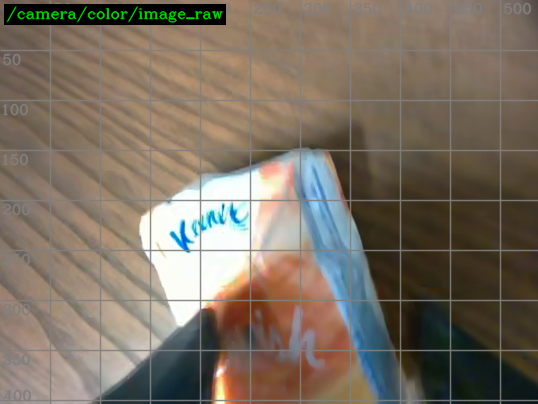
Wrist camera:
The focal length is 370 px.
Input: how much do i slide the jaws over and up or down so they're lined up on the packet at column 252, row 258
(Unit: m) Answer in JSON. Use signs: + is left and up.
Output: {"left_m": 0.012, "up_m": 0.024}
